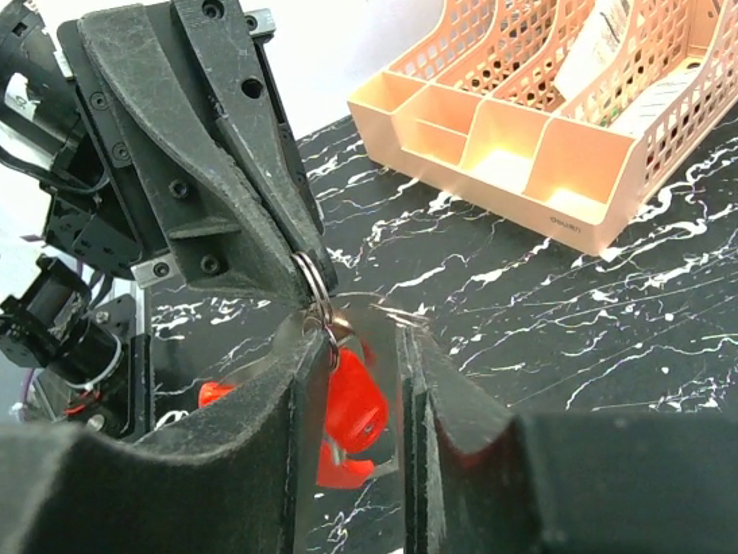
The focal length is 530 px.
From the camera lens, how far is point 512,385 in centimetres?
41.5

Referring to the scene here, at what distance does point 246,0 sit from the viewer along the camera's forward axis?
657mm

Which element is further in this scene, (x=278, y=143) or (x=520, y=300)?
(x=520, y=300)

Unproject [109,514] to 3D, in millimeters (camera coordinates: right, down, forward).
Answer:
(-17, 16, 35)

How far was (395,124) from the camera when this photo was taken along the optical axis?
0.57m

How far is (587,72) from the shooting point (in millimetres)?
547

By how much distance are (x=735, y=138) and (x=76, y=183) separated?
0.57m

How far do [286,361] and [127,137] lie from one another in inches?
4.70

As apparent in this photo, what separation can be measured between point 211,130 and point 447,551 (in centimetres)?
15.3

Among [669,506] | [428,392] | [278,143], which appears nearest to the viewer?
[669,506]

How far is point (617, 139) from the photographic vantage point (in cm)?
43.5

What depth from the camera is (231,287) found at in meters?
0.19

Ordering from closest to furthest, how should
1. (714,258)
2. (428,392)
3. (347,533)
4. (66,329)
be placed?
(428,392) → (347,533) → (714,258) → (66,329)

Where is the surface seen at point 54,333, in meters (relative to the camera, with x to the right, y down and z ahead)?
(-0.285, 0.051, 0.490)

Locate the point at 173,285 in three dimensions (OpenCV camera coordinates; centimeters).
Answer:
(-23.0, 1.0, 63.3)

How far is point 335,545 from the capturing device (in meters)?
0.38

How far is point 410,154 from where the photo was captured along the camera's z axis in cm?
59.1

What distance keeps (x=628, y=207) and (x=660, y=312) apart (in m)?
0.10

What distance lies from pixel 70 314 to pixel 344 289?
25.7 centimetres

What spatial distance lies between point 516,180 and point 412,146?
0.12m

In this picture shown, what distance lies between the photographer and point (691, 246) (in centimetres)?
44.2

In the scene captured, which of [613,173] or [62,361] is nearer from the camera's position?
[613,173]

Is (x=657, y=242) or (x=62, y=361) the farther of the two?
(x=62, y=361)
